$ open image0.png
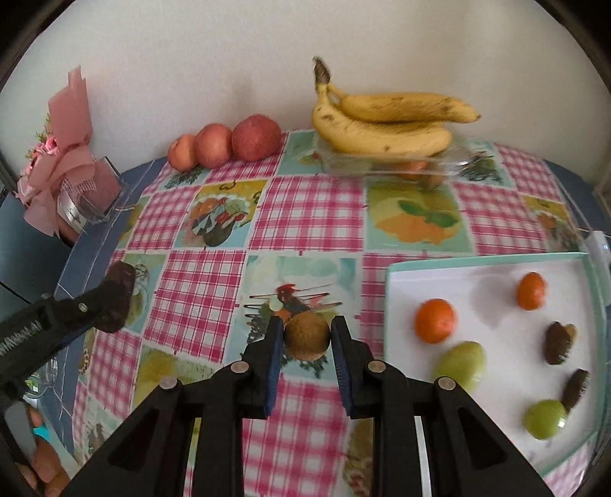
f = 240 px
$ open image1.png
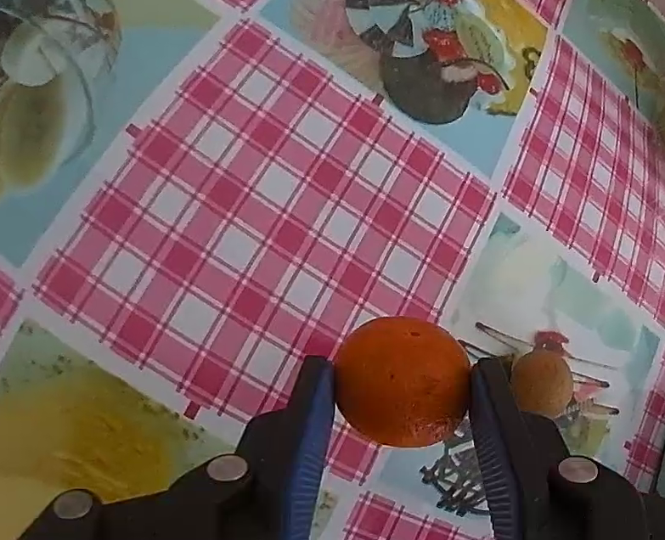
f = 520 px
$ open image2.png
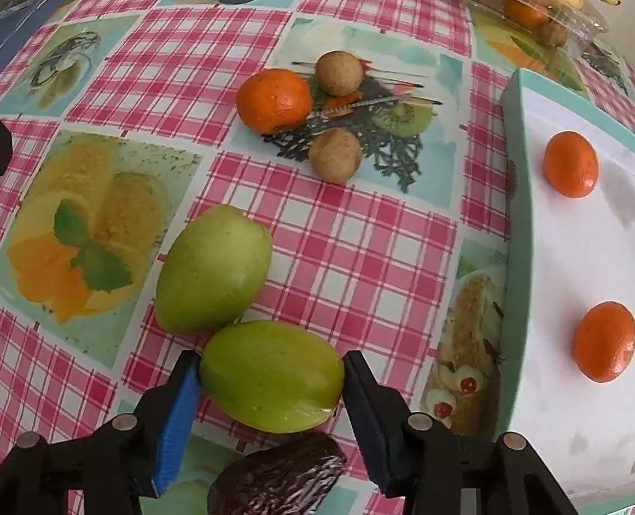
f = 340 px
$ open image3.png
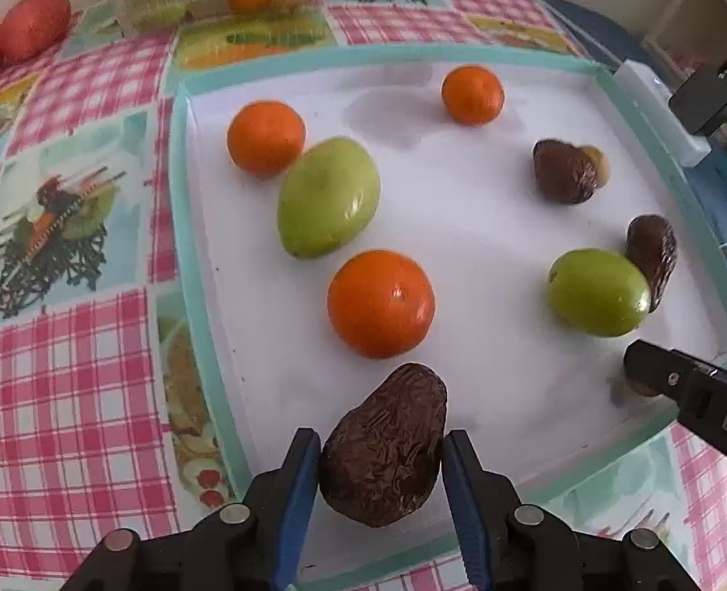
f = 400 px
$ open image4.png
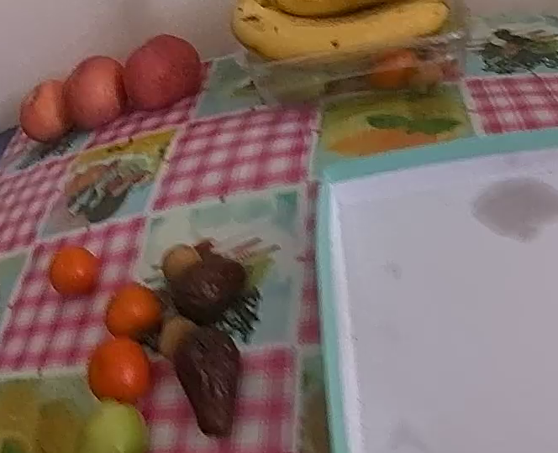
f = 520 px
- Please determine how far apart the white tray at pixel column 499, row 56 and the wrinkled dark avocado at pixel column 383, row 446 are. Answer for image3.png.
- about 23.8 cm
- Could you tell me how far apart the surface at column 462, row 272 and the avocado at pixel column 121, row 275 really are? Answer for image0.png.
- about 27.6 cm
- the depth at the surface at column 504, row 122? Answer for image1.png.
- about 21.0 cm
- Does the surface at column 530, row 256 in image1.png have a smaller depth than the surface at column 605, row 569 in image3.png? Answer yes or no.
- no
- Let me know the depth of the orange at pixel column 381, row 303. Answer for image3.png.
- about 13.0 cm
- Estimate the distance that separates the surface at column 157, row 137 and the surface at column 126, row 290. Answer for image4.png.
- about 20.7 cm
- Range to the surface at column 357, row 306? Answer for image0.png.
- about 20.3 cm
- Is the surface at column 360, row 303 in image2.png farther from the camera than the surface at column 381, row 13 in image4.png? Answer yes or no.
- no
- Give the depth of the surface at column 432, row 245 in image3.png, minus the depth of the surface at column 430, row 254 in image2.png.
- 2.9 cm
